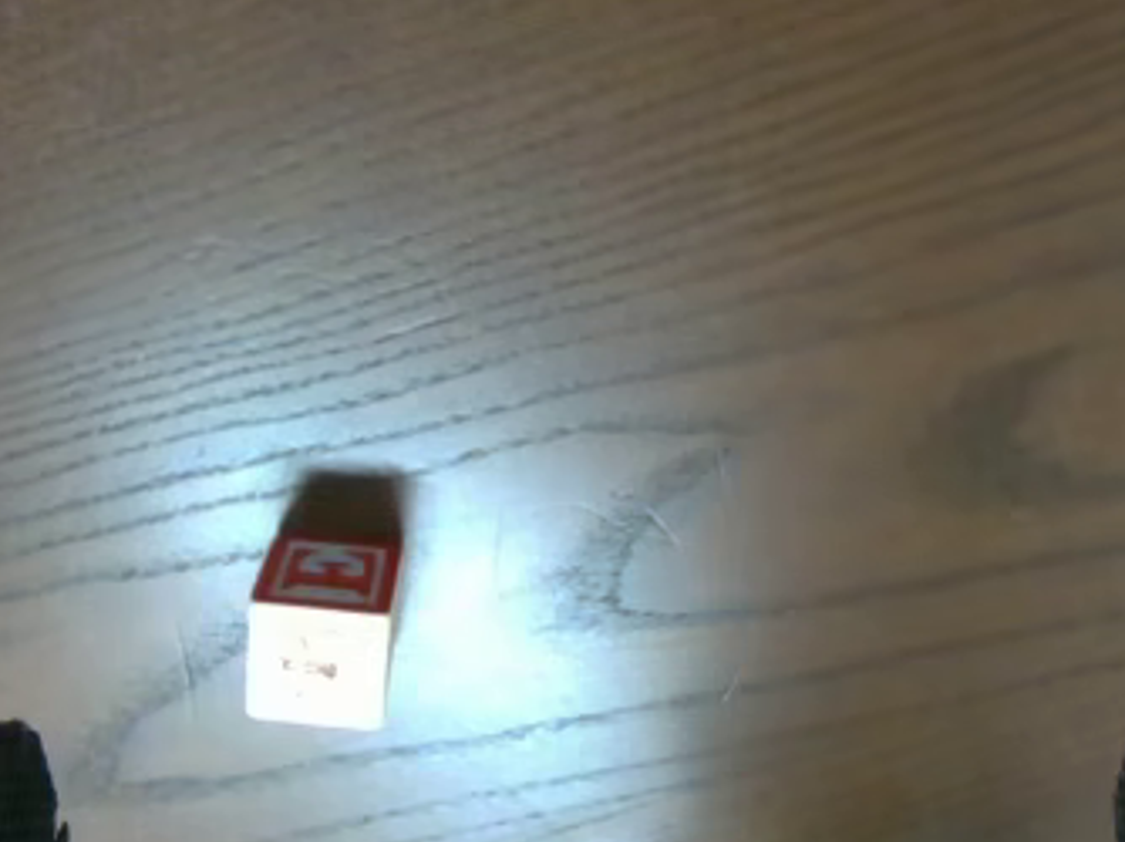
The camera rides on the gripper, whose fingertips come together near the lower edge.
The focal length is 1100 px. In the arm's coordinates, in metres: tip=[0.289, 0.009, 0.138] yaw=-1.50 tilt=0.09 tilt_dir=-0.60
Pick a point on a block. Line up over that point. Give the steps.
Block: at (328, 580)
Spot straight below the gripper: (535, 315)
Error right in the image ≈ -0.046 m
Error up in the image ≈ -0.055 m
Image right, in the arm's axes = (cos(yaw), sin(yaw)) = (cos(-1.50), sin(-1.50)) = (0.071, -0.997)
Image up, in the arm's axes = (-sin(yaw), cos(yaw)) = (0.997, 0.071)
Move = error right · image right + error up · image up = -0.046 · (0.071, -0.997) + (-0.055) · (0.997, 0.071) = (-0.058, 0.042) m
New position = tip + move = (0.289, 0.009) + (-0.058, 0.042) = (0.231, 0.051) m
Length of the move = √((-0.058)² + 0.042²) = 0.072 m
Already lined up (within 0.02 m)? 0.072 ≥ 0.02, so no
